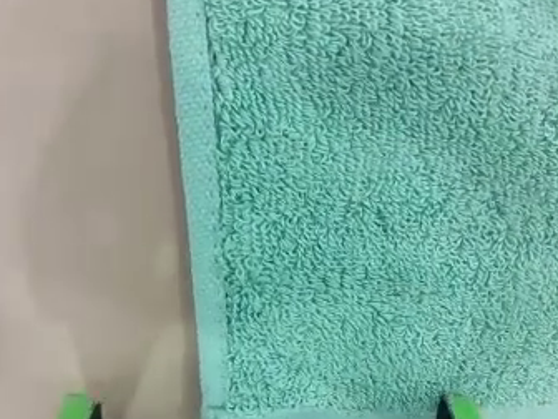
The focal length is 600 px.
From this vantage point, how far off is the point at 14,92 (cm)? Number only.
11.8
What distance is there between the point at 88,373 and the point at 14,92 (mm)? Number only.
71
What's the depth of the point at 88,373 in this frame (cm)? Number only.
14.1
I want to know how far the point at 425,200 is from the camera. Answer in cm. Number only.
12.9
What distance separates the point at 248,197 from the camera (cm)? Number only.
12.7
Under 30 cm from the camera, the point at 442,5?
yes
